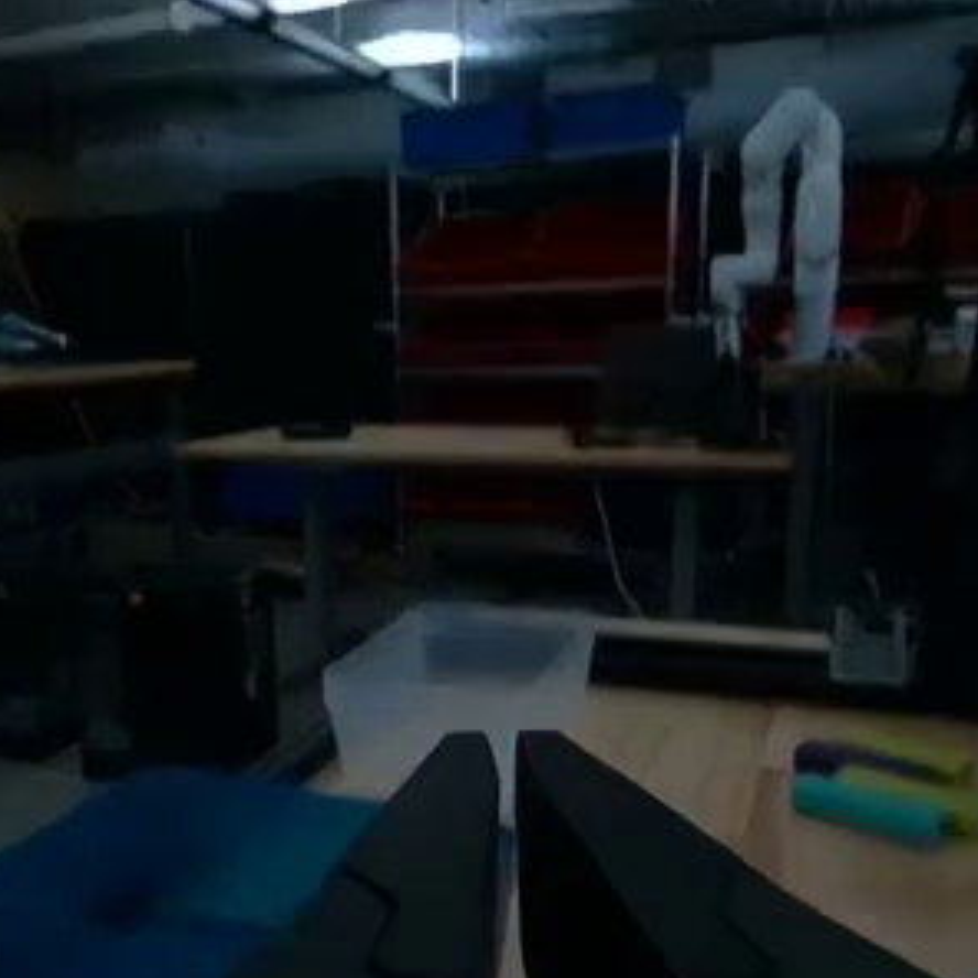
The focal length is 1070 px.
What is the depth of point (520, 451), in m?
2.905
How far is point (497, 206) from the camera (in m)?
4.113
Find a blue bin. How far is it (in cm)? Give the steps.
Position in the image: (632, 117)
Edges: (551, 124), (686, 112)
Size in the image = sqrt((686 - 551)^2 + (124 - 112)^2) = 136 px
Actual size ≈ 47.0 cm
Depth = focal length * actual size / size in the image = 1070 * 47.0 / 136 = 369.8 cm
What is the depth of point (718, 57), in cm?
387.4
